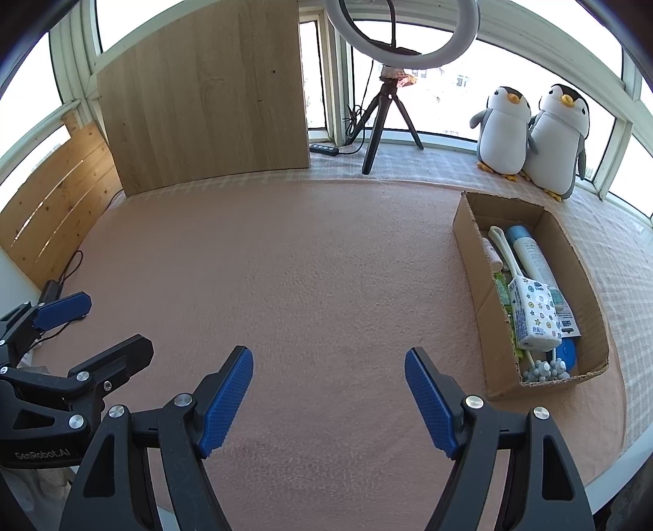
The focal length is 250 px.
Operator: Tell me the distance between the camera and the point at <416, 364>. In m, please.
Robot: Looks like 0.095 meters.
Operator: What's the depth to the point at <420, 423>, in m?
Robot: 0.199 meters, roughly.
Operator: Based on this photo, what's the distance between the point at <123, 183> and the point at <156, 329>, in m?
Robot: Close to 0.539 meters.
Operator: Could you estimate how far the point at <299, 331> is from the camera, in m?
Robot: Maybe 0.267 meters.
